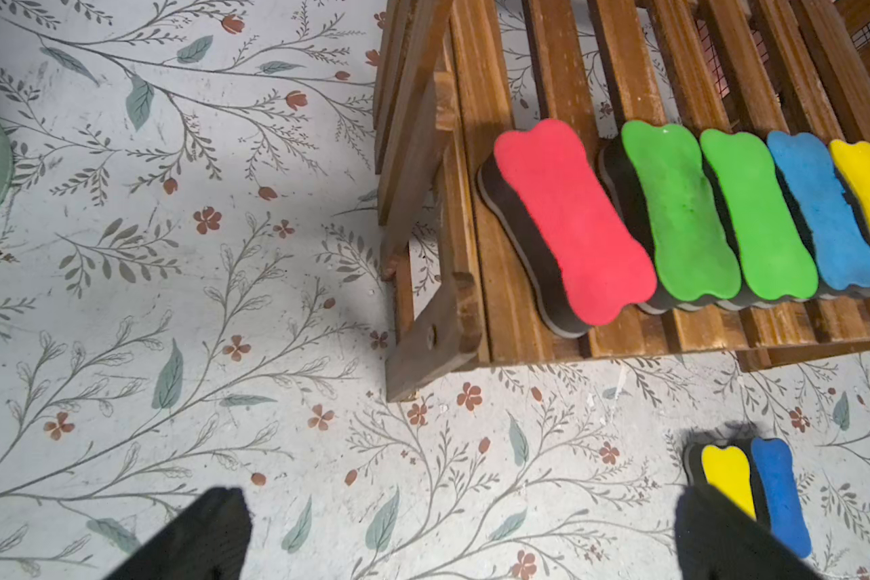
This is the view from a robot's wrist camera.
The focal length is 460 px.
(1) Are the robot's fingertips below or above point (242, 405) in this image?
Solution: Below.
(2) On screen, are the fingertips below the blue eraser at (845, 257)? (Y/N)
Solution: Y.
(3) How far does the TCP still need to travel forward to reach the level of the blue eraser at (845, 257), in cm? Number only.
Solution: 10.2
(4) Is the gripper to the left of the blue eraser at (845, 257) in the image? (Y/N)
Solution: Y.
